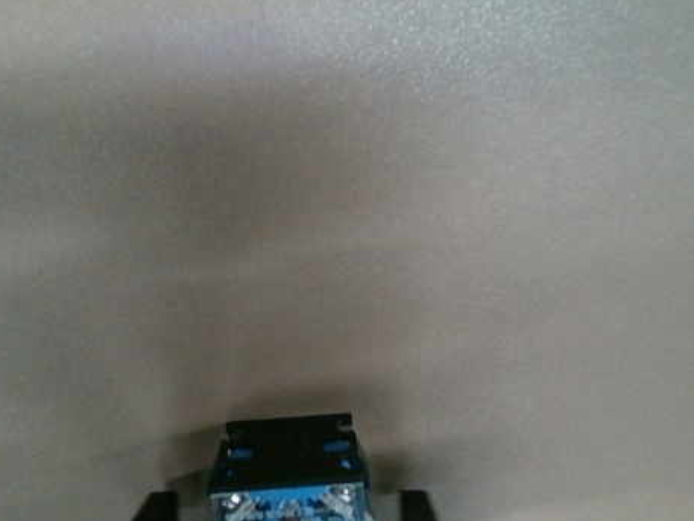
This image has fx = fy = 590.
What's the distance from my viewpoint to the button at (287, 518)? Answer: approximately 11.6 centimetres
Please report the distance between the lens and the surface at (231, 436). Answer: approximately 13.6 centimetres
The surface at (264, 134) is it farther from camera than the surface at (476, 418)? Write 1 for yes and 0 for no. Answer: 0
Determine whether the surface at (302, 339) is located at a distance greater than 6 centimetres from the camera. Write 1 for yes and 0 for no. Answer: 1
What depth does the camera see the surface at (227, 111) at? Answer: approximately 12.2 centimetres
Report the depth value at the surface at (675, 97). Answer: approximately 12.8 centimetres
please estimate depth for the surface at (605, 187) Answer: approximately 13.3 centimetres
